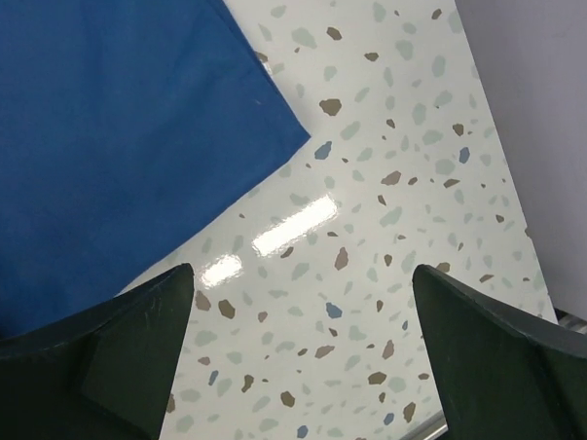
[request] Estimate how far from the lens the spot at pixel <388, 153> is. Report lengths in centimeters. Number only.
[reply] 35.6
[request] how far away is the spot at pixel <203, 78> from the camera in this shot
Report lengths in centimeters. Number only.
[reply] 30.2
[request] The spot at pixel <460, 131> from the spot at pixel <77, 228>, distance (centimeters)? Number only.
[reply] 35.2
[request] So how far away from us is the spot at pixel <248, 277> in this picture (centimeters)? Number only.
[reply] 34.9
